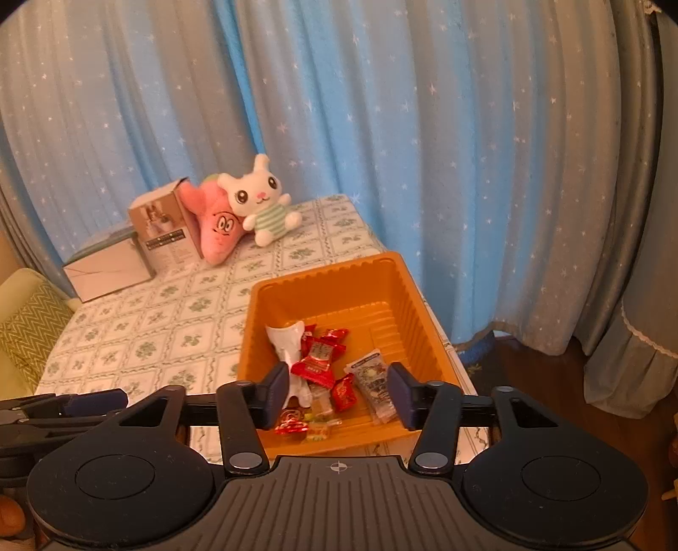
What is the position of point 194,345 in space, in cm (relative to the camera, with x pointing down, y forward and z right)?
(8.3, 46.7, -22.9)

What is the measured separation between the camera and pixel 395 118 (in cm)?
73.6

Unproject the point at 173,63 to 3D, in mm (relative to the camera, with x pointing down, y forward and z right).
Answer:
(-643, 624, -458)

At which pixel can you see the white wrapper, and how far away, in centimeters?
(288, 352), 37.0 centimeters

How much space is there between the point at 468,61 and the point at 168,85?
827 mm

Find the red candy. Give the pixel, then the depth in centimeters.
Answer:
(316, 364), 35.0 centimeters

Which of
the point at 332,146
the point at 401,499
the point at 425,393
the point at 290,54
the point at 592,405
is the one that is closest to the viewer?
the point at 401,499

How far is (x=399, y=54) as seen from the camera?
0.620 m

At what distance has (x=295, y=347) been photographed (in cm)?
37.5

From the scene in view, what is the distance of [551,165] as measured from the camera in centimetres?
73.8

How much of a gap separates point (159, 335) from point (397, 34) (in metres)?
0.859

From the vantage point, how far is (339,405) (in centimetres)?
32.3

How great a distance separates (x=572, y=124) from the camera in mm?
621

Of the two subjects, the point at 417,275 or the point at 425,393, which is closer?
the point at 425,393

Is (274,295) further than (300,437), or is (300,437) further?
(274,295)

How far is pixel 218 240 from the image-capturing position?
2.116 ft

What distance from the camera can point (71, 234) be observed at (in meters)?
1.033

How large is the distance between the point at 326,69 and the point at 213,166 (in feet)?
1.370

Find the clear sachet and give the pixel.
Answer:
[375, 383]

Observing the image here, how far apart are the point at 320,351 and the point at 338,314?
105 mm
